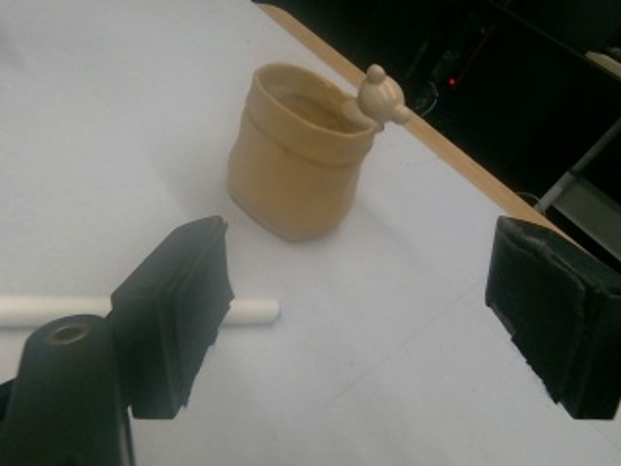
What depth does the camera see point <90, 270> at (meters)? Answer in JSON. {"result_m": 0.202}
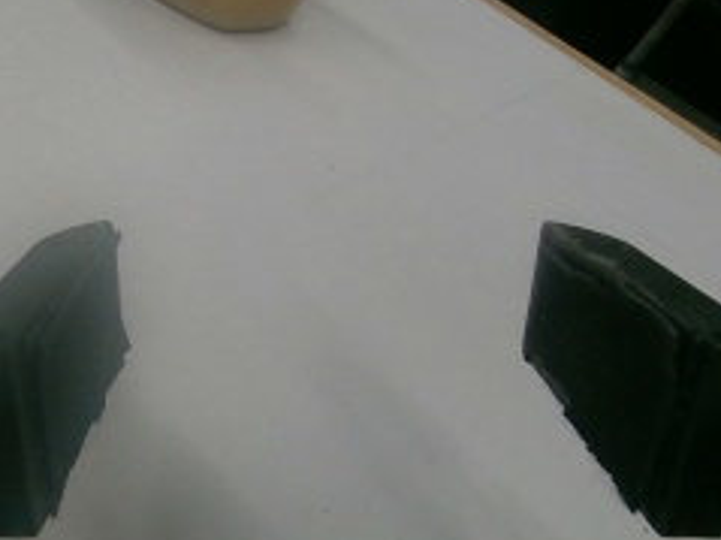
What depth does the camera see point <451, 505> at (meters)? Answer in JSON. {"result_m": 0.150}
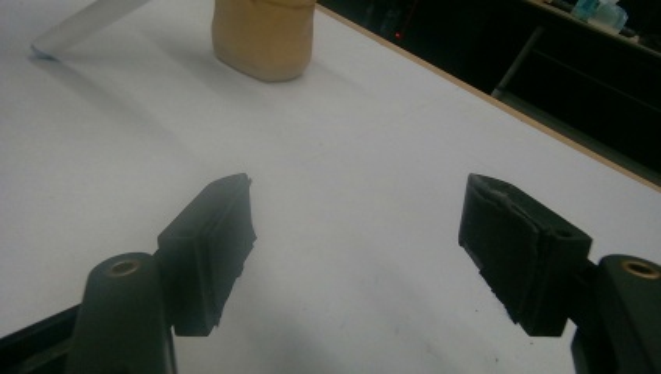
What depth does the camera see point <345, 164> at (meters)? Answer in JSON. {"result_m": 0.220}
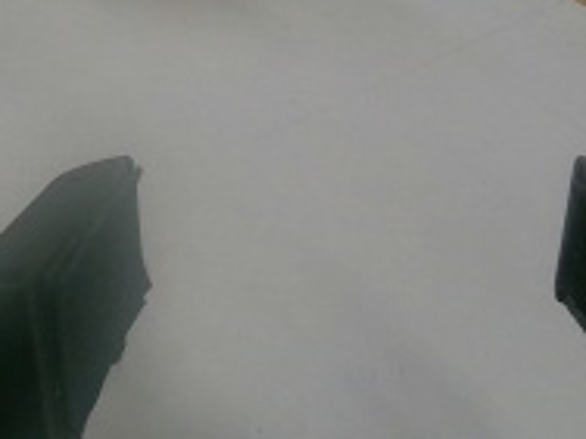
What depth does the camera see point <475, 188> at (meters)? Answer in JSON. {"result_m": 0.225}
